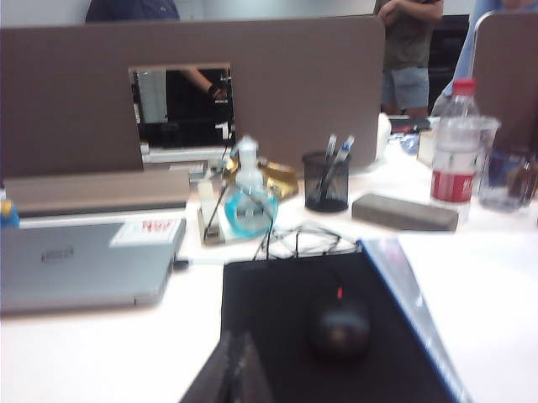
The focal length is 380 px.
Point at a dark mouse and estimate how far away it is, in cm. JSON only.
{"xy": [339, 321], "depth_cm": 37.5}
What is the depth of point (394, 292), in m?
0.443
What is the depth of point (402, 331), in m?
0.400
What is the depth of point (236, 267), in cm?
52.9
